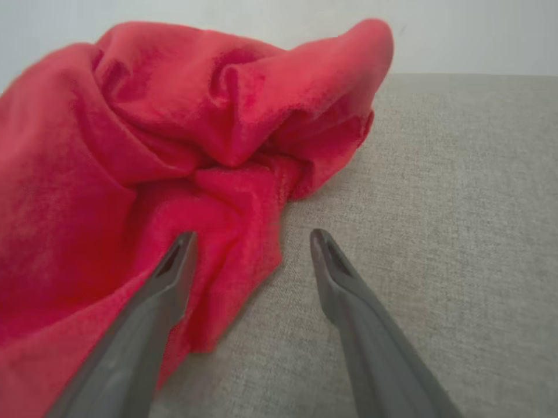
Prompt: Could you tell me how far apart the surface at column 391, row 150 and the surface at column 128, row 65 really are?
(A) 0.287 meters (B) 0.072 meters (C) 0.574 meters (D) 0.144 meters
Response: D

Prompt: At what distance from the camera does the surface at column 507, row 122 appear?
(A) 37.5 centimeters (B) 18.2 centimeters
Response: B

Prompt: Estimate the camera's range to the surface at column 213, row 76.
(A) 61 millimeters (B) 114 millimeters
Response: B

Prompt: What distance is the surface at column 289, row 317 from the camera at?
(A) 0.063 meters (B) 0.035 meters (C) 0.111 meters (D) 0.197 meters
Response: C

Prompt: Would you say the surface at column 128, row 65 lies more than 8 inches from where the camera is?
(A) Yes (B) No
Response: B

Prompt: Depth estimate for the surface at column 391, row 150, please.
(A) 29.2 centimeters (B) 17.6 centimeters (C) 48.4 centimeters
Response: B

